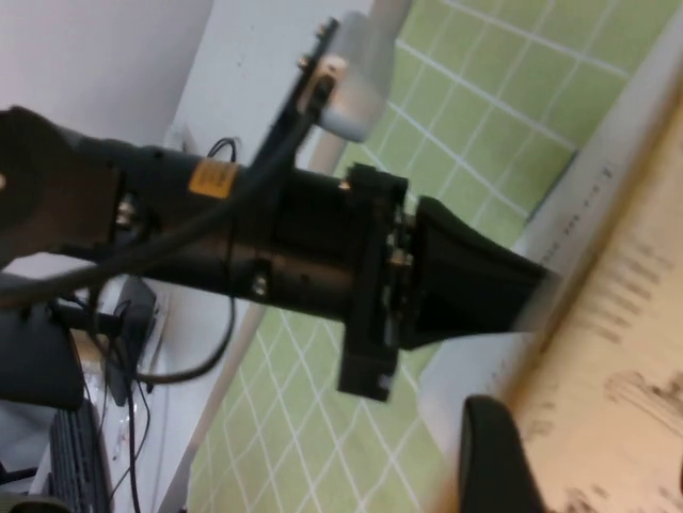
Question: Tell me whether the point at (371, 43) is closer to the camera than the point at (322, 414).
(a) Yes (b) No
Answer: a

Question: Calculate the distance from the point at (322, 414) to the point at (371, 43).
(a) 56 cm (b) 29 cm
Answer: b

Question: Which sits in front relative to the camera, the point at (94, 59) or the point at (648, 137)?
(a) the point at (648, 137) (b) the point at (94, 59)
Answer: a

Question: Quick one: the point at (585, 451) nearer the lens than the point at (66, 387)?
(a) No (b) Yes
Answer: b

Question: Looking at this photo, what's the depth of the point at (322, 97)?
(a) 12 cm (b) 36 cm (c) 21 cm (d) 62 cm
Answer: c

